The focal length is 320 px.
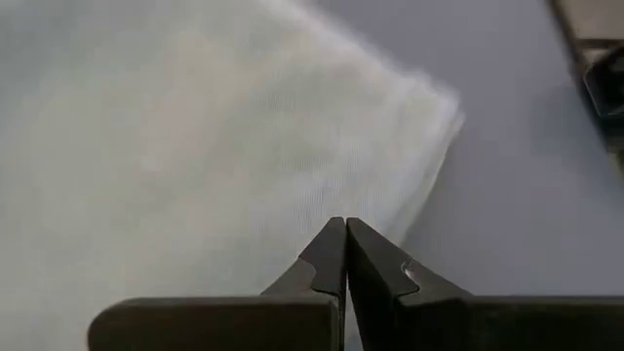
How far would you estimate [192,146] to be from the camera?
0.651 ft

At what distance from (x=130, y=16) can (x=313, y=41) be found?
5.52 inches

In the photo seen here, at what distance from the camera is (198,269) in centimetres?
17.0

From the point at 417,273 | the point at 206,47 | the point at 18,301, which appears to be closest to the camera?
the point at 417,273

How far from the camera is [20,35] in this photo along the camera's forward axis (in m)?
0.222

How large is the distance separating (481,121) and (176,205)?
0.210m

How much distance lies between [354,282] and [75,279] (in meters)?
0.158

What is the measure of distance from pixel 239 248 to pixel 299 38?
6.30 inches

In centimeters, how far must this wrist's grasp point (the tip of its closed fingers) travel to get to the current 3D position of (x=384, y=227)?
8.2

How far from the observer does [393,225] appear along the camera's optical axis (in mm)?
186

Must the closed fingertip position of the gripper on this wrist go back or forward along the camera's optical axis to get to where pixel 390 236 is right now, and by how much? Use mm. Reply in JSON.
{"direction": "forward", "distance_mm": 74}

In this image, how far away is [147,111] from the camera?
0.676 feet

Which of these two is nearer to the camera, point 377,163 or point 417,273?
point 417,273

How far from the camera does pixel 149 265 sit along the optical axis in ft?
0.556

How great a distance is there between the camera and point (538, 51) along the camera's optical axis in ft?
0.838

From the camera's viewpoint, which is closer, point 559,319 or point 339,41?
point 559,319

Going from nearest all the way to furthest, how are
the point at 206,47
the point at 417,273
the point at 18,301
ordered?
the point at 417,273 → the point at 18,301 → the point at 206,47

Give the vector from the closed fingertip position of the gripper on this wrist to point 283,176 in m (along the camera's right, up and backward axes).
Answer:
(-0.029, 0.020, -0.085)

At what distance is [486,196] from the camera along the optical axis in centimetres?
20.1

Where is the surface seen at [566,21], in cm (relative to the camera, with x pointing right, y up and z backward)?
(21.8, 13.5, -27.0)

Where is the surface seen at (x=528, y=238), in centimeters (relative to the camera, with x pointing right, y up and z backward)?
(13.1, -3.7, -19.2)

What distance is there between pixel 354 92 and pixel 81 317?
0.206 m

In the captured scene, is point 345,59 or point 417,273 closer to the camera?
point 417,273

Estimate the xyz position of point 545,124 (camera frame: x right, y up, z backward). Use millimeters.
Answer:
(167, 39, -226)

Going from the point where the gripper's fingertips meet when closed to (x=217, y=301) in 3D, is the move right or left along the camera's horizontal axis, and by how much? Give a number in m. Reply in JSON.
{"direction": "left", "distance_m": 0.021}

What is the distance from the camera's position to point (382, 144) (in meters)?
0.205

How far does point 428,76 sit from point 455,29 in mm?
60
